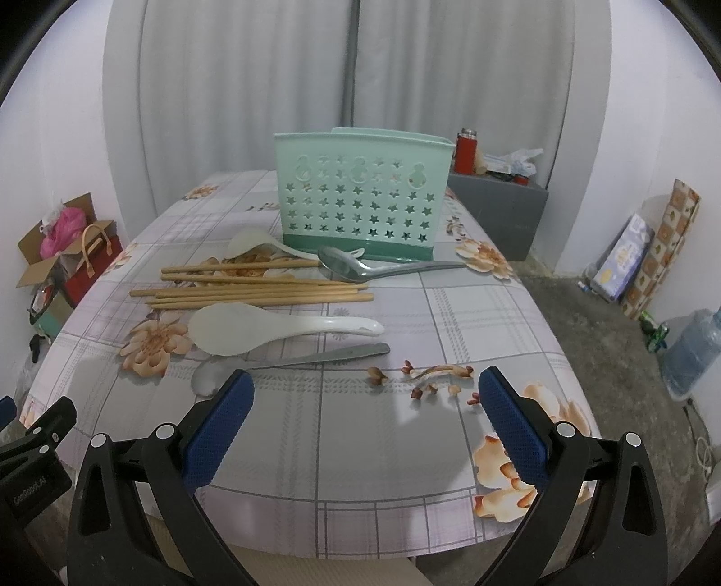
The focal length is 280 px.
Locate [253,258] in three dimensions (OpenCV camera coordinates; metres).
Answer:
(-0.138, -0.046, 0.311)

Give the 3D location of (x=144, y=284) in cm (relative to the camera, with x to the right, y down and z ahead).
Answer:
(-27.9, -1.6, 26.2)

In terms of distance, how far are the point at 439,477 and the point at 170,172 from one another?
1.47 m

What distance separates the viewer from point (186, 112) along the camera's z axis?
799mm

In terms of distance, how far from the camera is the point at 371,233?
30.5 centimetres

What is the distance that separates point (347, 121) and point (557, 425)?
46.15 inches

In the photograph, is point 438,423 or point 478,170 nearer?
point 438,423

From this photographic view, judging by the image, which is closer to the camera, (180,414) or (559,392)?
(180,414)

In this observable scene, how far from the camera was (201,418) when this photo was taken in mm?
69

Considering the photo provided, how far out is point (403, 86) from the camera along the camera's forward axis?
2.827 feet

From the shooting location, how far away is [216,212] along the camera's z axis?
0.42m

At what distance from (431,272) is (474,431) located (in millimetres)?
187

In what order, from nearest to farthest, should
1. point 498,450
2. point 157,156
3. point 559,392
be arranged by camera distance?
point 498,450, point 559,392, point 157,156

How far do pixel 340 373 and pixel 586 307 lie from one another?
1.38m

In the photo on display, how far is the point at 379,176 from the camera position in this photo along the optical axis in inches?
10.22

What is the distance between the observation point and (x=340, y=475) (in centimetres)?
14.4

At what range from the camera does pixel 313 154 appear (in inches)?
9.73
